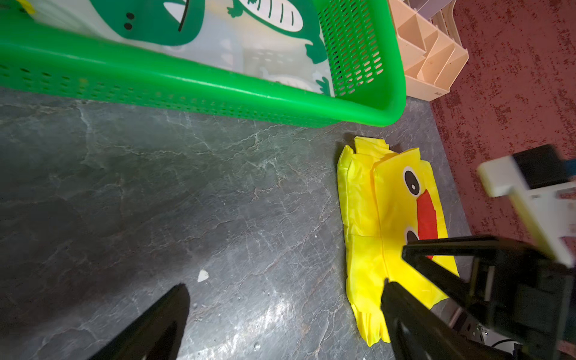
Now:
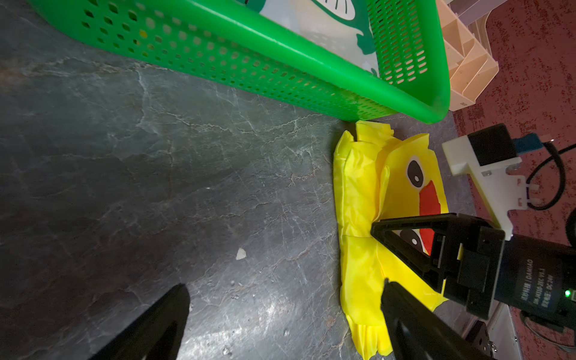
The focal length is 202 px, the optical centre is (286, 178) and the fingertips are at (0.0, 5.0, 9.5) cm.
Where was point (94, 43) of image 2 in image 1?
[28, 89]
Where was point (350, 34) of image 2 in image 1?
[298, 45]
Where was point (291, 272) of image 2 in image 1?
[259, 286]
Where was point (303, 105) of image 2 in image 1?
[262, 119]
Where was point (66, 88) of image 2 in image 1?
[1, 135]
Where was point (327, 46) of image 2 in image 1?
[273, 64]
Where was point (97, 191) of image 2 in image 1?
[41, 234]
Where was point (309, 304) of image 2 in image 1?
[280, 315]
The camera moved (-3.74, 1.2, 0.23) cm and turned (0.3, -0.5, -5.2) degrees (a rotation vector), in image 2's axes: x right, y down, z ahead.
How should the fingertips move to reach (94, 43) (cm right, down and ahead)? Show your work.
Same point in image 1: (28, 89)
Lens distortion: small
Without the rotation = (28, 89) rotated by (-0.3, 0.5, 5.2) degrees = (42, 69)
Shift in x = 42 - 94 = -52 px
Pixels from centre = 42 - 286 = -244 px
Depth = (focal length * move right - pixels from centre * move ahead) / shift = (202 * (-3.74) - (-244) * 0.23) / (-52) = (-755.48 - (-56.12)) / (-52) = -699.36 / (-52) = 13.4 cm
Right of the camera: about -12.8 cm
Down from the camera: about -8.4 cm
From the fingertips = (right, down, depth) - fingertips = (-12.8, -8.4, 13.4) - (0.0, 5.0, 9.5) = (-12.8, -13.4, 3.9) cm
Would the fingertips close on that exact spot? no
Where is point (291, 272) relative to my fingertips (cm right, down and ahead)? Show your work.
Same point in image 1: (259, 286)
Lens distortion: small
Without the rotation = (259, 286) rotated by (-0.3, 0.5, 5.2) degrees = (251, 284)
Shift in x = 251 - 291 = -40 px
Pixels from centre = 251 - 286 = -35 px
Depth = (focal length * move right - pixels from centre * move ahead) / shift = (202 * (-3.74) - (-35) * 0.23) / (-40) = (-755.48 - (-8.05)) / (-40) = -747.43 / (-40) = 18.7 cm
Right of the camera: about 0.5 cm
Down from the camera: about 8.2 cm
From the fingertips = (right, down, depth) - fingertips = (0.5, 8.2, 18.7) - (0.0, 5.0, 9.5) = (0.5, 3.2, 9.2) cm
Would the fingertips close on that exact spot? no
